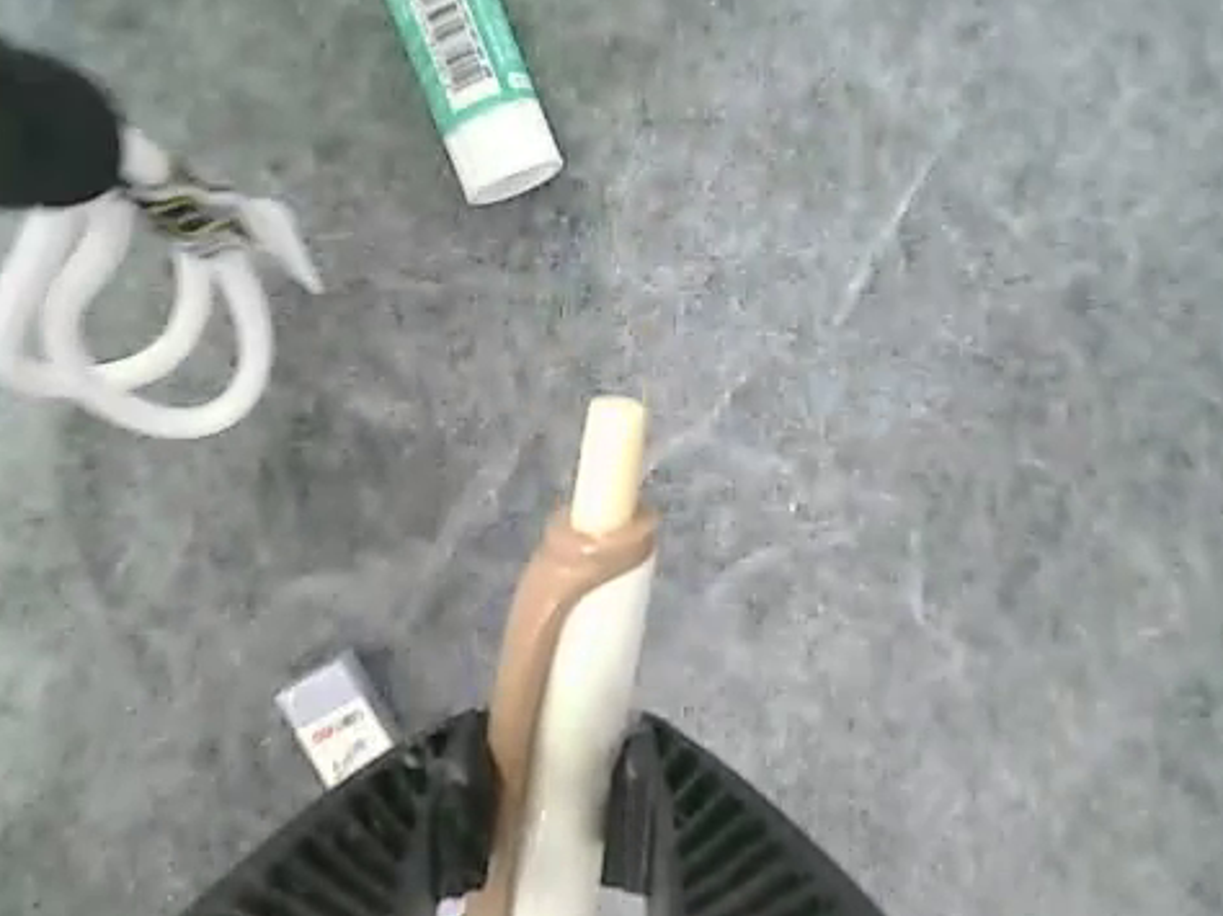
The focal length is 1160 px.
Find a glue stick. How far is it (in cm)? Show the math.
Location: (442, 1)
Endpoints: (419, 79), (515, 40)
Size in the image = sqrt((515 - 419)^2 + (79 - 40)^2) = 104 px
True size ≈ 1.9 cm
Depth = focal length * true size / size in the image = 1160 * 1.9 / 104 = 21.2 cm
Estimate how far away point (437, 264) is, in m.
0.23
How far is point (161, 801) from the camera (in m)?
0.26
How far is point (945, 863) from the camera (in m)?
0.25
